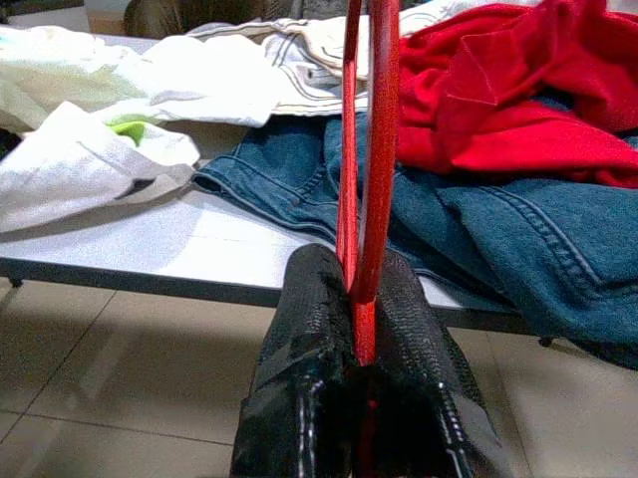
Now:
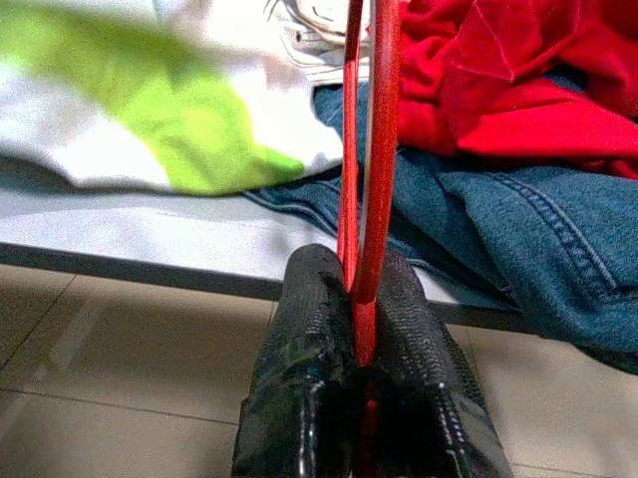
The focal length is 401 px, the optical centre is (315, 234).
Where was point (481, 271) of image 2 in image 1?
[480, 275]
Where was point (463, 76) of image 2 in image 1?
[453, 103]
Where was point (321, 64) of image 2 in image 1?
[331, 97]
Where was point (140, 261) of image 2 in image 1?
[173, 276]
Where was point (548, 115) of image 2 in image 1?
[535, 133]
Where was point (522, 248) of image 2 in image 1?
[512, 251]
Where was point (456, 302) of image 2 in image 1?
[458, 306]
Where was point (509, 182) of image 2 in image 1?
[500, 194]
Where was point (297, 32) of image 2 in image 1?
[309, 70]
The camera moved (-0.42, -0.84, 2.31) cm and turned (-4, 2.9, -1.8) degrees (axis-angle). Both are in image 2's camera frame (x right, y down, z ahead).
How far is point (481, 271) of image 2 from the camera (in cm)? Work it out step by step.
In image 1: (480, 275)
Lens distortion: small
Without the rotation = (480, 275) rotated by (4, -2.9, 1.8) degrees = (455, 251)
Shift in x = 455 - 481 = -26 px
Pixels from centre = 455 - 315 = 140 px
Depth = (focal length * move right - pixels from centre * move ahead) / shift = (401 * (-0.42) - 140 * 2.31) / (-26) = (-168.42 - 323.4) / (-26) = -491.82 / (-26) = 18.9 cm
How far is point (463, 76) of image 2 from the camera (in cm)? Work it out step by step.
In image 1: (453, 103)
Lens distortion: small
Without the rotation = (453, 103) rotated by (4, -2.9, 1.8) degrees = (438, 78)
Shift in x = 438 - 463 = -25 px
Pixels from centre = 438 - 315 = 123 px
Depth = (focal length * move right - pixels from centre * move ahead) / shift = (401 * (-0.42) - 123 * 2.31) / (-25) = (-168.42 - 284.13) / (-25) = -452.55 / (-25) = 18.1 cm
